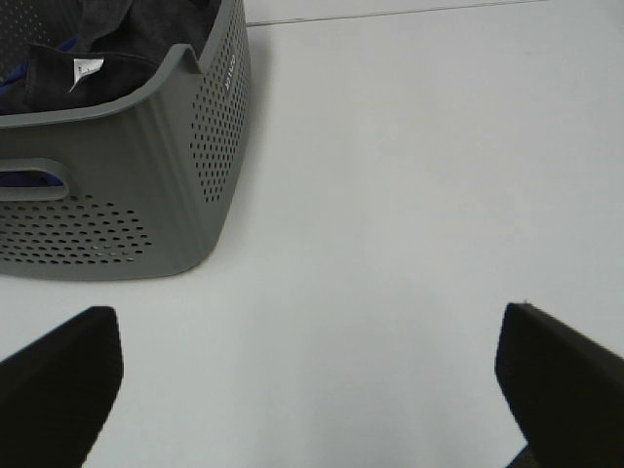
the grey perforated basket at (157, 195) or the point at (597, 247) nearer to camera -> The grey perforated basket at (157, 195) is the nearer one.
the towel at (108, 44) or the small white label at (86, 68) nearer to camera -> The small white label is the nearer one.
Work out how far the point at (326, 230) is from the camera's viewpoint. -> Roughly 45.0 cm from the viewpoint.
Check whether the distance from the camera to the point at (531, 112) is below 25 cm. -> no
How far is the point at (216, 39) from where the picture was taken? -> Roughly 37.8 cm from the viewpoint.
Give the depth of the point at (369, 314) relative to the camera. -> Around 39.3 cm.
